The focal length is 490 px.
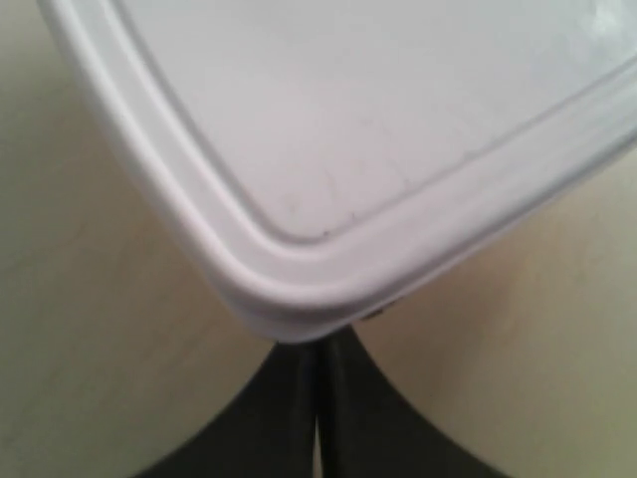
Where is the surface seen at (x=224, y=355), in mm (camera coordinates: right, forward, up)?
(-28, 151, -43)

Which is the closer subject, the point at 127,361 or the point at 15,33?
the point at 127,361

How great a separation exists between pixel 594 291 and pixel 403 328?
0.066m

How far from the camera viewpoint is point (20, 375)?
0.145m

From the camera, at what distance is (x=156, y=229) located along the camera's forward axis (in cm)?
16.1

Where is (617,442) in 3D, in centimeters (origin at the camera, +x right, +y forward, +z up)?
(9.3, 15.2, -7.0)

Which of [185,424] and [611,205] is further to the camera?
[611,205]

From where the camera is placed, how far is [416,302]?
16.0cm

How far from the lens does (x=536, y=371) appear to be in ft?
0.514

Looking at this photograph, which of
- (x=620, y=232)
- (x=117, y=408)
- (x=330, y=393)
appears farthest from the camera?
(x=620, y=232)

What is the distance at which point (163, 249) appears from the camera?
0.523 feet

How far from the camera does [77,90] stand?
0.172m

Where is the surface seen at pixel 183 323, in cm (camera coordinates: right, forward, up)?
(-4.2, 15.3, -3.3)

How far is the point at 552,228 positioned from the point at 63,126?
172 millimetres

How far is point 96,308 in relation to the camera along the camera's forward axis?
0.501 ft

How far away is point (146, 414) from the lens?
0.145 m

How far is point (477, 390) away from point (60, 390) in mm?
126

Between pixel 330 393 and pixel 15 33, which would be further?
pixel 15 33

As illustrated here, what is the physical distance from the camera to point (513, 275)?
0.542 ft

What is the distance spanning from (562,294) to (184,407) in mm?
126

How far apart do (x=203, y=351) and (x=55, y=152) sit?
0.083 m

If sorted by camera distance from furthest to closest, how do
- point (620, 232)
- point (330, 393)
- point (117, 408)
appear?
1. point (620, 232)
2. point (117, 408)
3. point (330, 393)

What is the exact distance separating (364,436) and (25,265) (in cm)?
13.2
